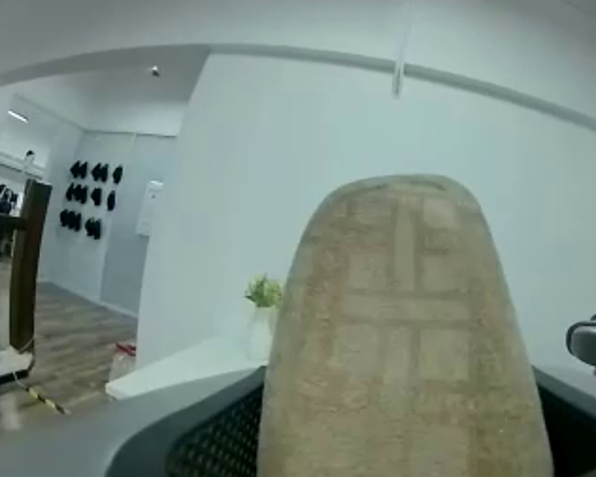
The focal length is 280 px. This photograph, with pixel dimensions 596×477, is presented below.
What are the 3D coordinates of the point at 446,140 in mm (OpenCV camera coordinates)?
(631, -448, 1103)

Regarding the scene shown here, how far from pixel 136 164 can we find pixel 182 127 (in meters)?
2.705

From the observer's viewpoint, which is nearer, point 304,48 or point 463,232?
point 463,232

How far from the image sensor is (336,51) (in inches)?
47.82

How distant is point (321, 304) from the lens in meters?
0.094

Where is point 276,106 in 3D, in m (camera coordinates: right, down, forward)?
(-0.122, -0.608, 1.301)

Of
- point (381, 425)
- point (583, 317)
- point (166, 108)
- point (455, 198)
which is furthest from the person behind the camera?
point (166, 108)

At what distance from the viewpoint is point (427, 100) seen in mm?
1143

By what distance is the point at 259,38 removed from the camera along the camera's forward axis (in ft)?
4.332

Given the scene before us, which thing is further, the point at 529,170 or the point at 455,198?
the point at 529,170

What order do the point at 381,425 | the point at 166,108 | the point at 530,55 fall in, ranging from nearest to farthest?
the point at 381,425 → the point at 530,55 → the point at 166,108

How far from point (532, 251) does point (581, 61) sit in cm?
120.2

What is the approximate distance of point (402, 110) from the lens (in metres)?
1.164

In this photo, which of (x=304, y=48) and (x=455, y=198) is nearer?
(x=455, y=198)

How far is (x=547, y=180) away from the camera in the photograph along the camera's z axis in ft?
3.179

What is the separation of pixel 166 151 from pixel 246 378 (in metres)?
3.939

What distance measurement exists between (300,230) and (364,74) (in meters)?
0.799

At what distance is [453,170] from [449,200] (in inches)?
46.81

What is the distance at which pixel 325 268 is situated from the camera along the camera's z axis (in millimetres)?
100

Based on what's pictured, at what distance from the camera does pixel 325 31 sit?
49.04 inches

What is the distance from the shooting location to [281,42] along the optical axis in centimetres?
128.7

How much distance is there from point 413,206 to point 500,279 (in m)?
0.042

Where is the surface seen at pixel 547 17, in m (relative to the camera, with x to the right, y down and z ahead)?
(1.318, -1.343, 0.974)
